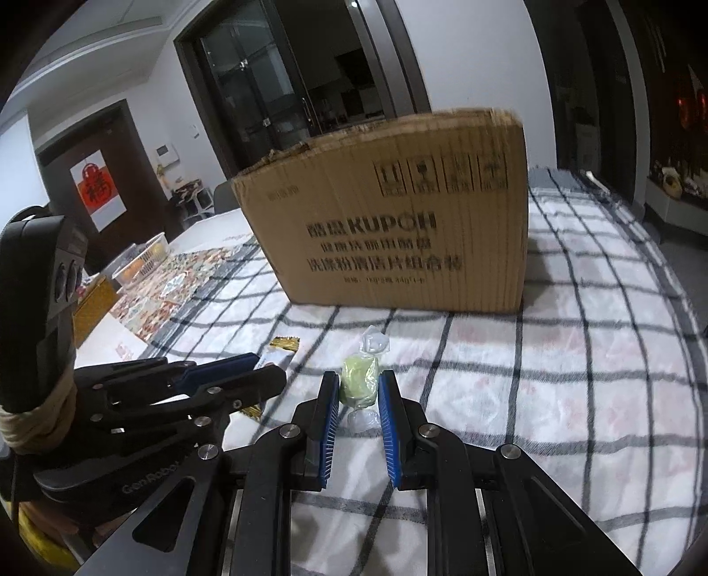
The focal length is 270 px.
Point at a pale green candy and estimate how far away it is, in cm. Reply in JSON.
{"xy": [357, 391], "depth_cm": 11.9}
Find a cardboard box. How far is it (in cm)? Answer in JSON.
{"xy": [411, 211], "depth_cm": 17.0}
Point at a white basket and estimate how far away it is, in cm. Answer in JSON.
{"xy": [141, 266], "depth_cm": 67.9}
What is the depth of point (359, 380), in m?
0.121
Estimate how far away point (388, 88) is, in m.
1.179
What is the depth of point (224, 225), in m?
0.763
